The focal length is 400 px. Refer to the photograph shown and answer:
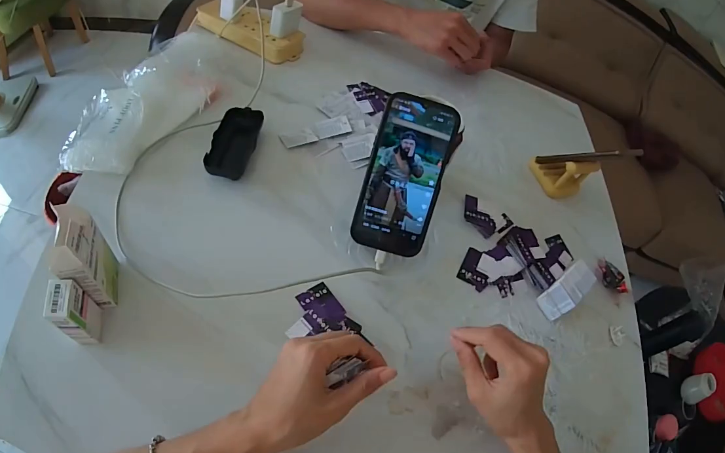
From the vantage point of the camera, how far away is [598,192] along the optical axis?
0.61 m

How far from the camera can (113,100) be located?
0.46 meters

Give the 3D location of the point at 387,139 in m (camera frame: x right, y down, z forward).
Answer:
(0.025, -0.091, 0.413)

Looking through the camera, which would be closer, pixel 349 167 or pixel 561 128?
pixel 349 167

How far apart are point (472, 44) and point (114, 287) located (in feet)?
2.03

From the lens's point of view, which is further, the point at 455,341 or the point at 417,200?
the point at 417,200

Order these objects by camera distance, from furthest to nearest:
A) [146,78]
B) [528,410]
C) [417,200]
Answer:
[146,78]
[417,200]
[528,410]

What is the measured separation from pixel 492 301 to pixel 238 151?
1.177 feet

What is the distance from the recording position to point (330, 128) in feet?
1.77

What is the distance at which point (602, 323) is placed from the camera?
47.2cm

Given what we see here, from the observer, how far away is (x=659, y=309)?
5.763ft

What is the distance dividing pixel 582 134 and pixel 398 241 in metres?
0.53

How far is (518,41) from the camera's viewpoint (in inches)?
50.73

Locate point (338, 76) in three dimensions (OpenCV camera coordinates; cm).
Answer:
(-4.0, -24.2, 61.7)

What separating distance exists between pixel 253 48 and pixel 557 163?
0.53 metres

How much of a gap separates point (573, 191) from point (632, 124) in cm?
134.5

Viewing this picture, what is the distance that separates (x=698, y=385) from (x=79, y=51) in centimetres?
318.4

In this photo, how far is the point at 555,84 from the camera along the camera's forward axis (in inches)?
54.71

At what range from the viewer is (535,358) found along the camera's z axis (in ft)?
0.97

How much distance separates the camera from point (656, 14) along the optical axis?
1.37m

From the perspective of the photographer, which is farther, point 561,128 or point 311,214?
point 561,128

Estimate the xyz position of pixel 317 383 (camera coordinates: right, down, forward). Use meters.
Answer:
(-0.034, 0.115, 0.280)

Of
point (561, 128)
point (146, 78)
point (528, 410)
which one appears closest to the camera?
point (528, 410)
